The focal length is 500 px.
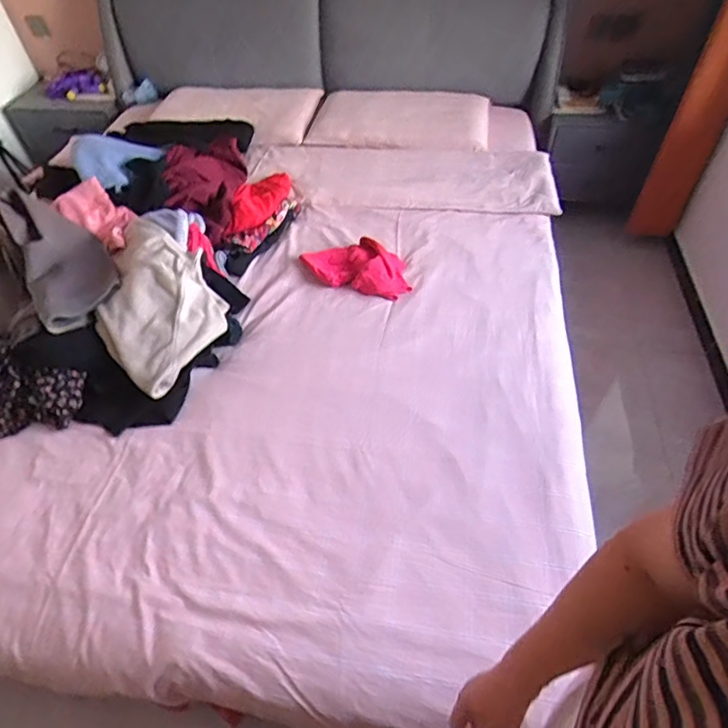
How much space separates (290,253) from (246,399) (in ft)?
1.896

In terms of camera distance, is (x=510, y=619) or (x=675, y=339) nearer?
(x=510, y=619)

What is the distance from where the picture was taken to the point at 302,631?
2.806ft

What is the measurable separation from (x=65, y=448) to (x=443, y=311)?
95.8cm

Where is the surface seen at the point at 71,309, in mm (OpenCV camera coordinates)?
(-704, -131, 1210)

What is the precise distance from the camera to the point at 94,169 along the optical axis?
1.548 meters

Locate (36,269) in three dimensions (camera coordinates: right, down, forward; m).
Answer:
(-0.821, -0.236, 1.262)

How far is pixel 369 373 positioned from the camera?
4.018 feet

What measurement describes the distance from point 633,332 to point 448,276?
0.872m

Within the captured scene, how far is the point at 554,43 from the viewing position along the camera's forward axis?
1.810 metres

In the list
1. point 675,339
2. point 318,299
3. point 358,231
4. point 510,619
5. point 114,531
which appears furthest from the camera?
point 675,339

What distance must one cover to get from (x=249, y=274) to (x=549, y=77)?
59.30 inches

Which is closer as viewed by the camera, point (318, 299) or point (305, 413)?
point (305, 413)

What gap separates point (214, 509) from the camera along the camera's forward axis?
100.8cm

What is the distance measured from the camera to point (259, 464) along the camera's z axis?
41.98 inches

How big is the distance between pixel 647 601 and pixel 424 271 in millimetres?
1112

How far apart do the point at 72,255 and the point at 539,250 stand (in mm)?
1275

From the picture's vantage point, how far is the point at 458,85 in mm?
2551

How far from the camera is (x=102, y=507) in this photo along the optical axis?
3.364ft

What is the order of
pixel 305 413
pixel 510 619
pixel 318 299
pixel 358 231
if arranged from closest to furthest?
pixel 510 619 < pixel 305 413 < pixel 318 299 < pixel 358 231

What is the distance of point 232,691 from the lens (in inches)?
32.63

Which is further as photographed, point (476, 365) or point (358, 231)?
point (358, 231)

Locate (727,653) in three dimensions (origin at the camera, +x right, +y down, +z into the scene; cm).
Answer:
(15.1, 12.0, 20.9)
